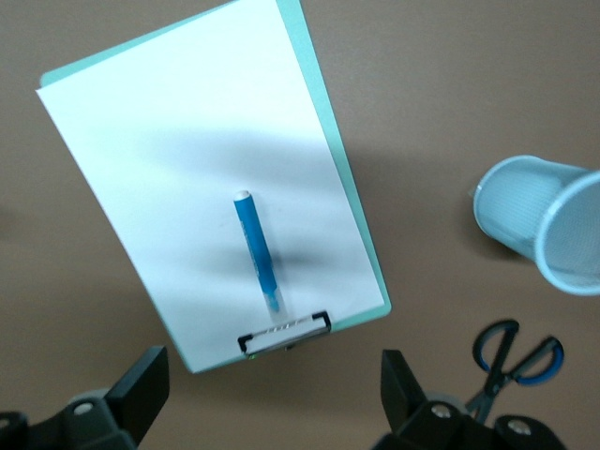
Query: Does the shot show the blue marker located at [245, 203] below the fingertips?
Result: no
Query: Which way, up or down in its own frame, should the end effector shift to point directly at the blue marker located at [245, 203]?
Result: up
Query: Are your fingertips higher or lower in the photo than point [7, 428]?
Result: higher
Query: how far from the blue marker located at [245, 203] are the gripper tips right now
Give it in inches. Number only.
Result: 7.1
